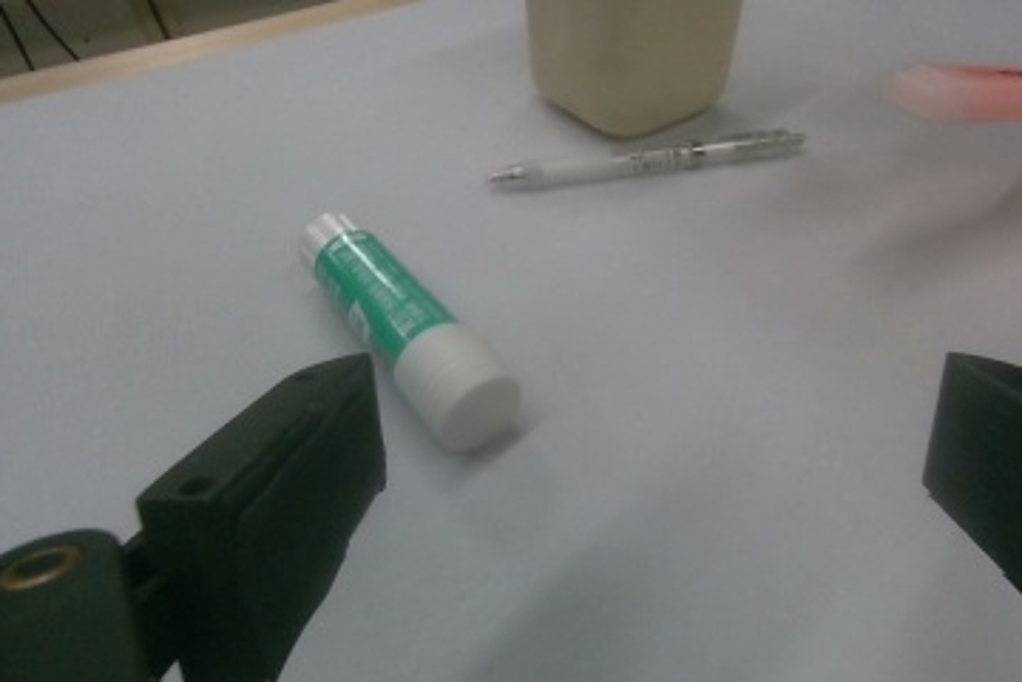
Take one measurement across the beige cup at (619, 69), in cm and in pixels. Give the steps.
Physical size ≈ 9.5 cm
Edge pixels: (532, 69), (728, 69)
Size in the image = 728 - 532 = 196 px
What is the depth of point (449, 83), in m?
0.331
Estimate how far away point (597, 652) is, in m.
0.138
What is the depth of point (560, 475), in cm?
16.9
